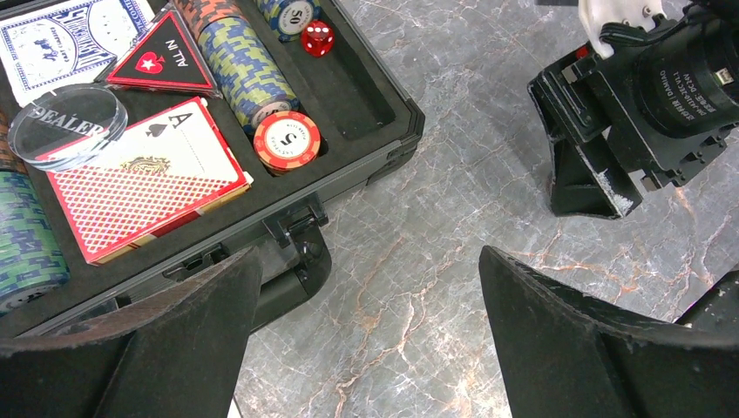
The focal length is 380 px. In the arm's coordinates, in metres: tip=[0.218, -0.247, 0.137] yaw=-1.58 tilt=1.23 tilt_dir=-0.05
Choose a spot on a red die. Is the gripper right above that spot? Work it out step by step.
Red die: at (316, 38)
Spot straight below the gripper: (350, 296)
Gap right in the image ≈ -0.031 m
Gap up in the image ≈ 0.174 m
Image right, in the arm's axes = (cos(yaw), sin(yaw)) = (cos(-1.58), sin(-1.58)) = (-0.009, -1.000)
Image up, in the arm's axes = (-sin(yaw), cos(yaw)) = (1.000, -0.009)
Move = gap right × image right + gap up × image up = -0.031 × (-0.009, -1.000) + 0.174 × (1.000, -0.009) = (0.174, 0.029) m
New position = tip + move = (0.218, -0.247) + (0.174, 0.029) = (0.392, -0.218) m
Length of the move = √(0.174² + 0.029²) = 0.176 m
Lined up (within 0.02 m)? 0.176 ≥ 0.02, so no
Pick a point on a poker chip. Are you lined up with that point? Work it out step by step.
Poker chip: at (288, 135)
Spot straight below the gripper: (350, 296)
Gap right in the image ≈ -0.044 m
Gap up in the image ≈ 0.090 m
Image right, in the arm's axes = (cos(yaw), sin(yaw)) = (cos(-1.58), sin(-1.58)) = (-0.009, -1.000)
Image up, in the arm's axes = (-sin(yaw), cos(yaw)) = (1.000, -0.009)
Move = gap right × image right + gap up × image up = -0.044 × (-0.009, -1.000) + 0.090 × (1.000, -0.009) = (0.090, 0.043) m
New position = tip + move = (0.218, -0.247) + (0.090, 0.043) = (0.308, -0.204) m
Length of the move = √(0.090² + 0.043²) = 0.100 m
Lined up (within 0.02 m)? 0.100 ≥ 0.02, so no
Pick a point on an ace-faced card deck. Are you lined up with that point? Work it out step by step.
Ace-faced card deck: at (170, 174)
Spot straight below the gripper: (350, 296)
Gap right in the image ≈ -0.106 m
Gap up in the image ≈ 0.057 m
Image right, in the arm's axes = (cos(yaw), sin(yaw)) = (cos(-1.58), sin(-1.58)) = (-0.009, -1.000)
Image up, in the arm's axes = (-sin(yaw), cos(yaw)) = (1.000, -0.009)
Move = gap right × image right + gap up × image up = -0.106 × (-0.009, -1.000) + 0.057 × (1.000, -0.009) = (0.058, 0.105) m
New position = tip + move = (0.218, -0.247) + (0.058, 0.105) = (0.276, -0.142) m
Length of the move = √(0.058² + 0.105²) = 0.120 m
Lined up (within 0.02 m)? 0.120 ≥ 0.02, so no
